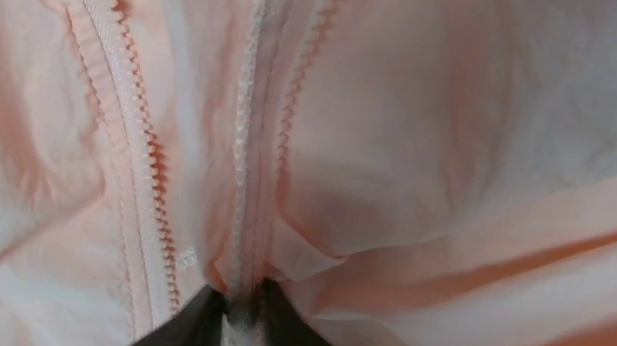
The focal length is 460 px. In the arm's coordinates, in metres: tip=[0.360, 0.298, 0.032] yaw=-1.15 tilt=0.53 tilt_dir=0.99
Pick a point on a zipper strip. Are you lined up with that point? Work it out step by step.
Zipper strip: pixel (117, 42)
Going straight down, the gripper lands at: (243, 290)
Error right in the image ≈ -0.035 m
Error up in the image ≈ 0.074 m
Image right, in the arm's axes = (cos(yaw), sin(yaw)) = (cos(-1.15), sin(-1.15)) = (0.408, -0.913)
Image up, in the arm's axes = (-sin(yaw), cos(yaw)) = (0.913, 0.408)
Move = error right × image right + error up × image up = -0.035 × (0.408, -0.913) + 0.074 × (0.913, 0.408) = (0.053, 0.062) m
Target = tip + move = (0.360, 0.298) + (0.053, 0.062) = (0.413, 0.360) m
Distance to move = √(0.053² + 0.062²) = 0.082 m
Lined up (within 0.02 m)? 0.082 ≥ 0.02, so no
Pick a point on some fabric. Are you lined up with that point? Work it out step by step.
Fabric: pixel (392, 132)
Going straight down, the gripper lands at: (243, 290)
Error right in the image ≈ 0.041 m
Error up in the image ≈ 0.054 m
Image right, in the arm's axes = (cos(yaw), sin(yaw)) = (cos(-1.15), sin(-1.15)) = (0.408, -0.913)
Image up, in the arm's axes = (-sin(yaw), cos(yaw)) = (0.913, 0.408)
Move = error right × image right + error up × image up = 0.041 × (0.408, -0.913) + 0.054 × (0.913, 0.408) = (0.066, -0.015) m
Target = tip + move = (0.360, 0.298) + (0.066, -0.015) = (0.426, 0.283) m
Distance to move = √(0.066² + (-0.015)²) = 0.068 m
Lined up (within 0.02 m)? 0.068 ≥ 0.02, so no
